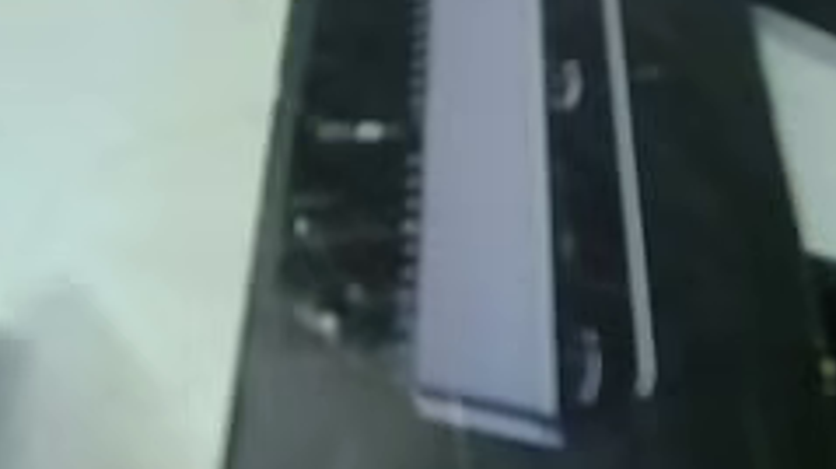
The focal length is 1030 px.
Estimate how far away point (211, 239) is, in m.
0.135
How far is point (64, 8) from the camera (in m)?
0.158
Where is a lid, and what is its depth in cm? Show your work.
Pixel: (515, 169)
Edges: (262, 208), (797, 227)
Apparent size = √((797 − 262)² + (227 − 208)²) = 535 px
Real size ≈ 5.3 cm
Depth = focal length × real size / apparent size = 1030 × 5.3 / 535 = 10.2 cm
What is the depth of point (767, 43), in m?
0.155
